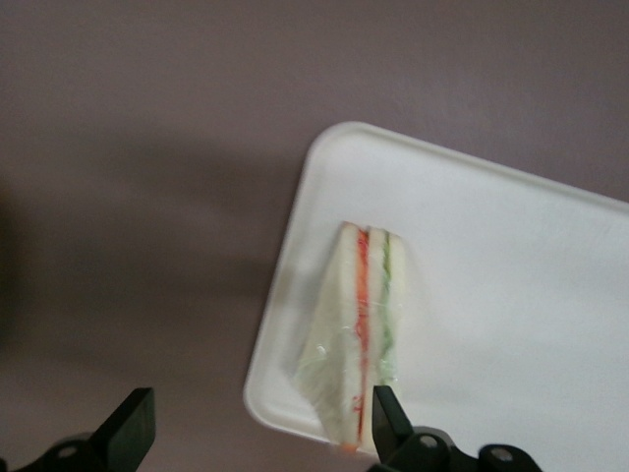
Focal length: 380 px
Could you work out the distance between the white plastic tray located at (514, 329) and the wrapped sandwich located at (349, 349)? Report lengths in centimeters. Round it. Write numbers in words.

fourteen centimetres

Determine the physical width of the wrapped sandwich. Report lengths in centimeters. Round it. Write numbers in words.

seven centimetres

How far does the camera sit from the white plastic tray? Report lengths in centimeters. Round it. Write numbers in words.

thirty-one centimetres

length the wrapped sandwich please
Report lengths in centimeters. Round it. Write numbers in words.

fifteen centimetres

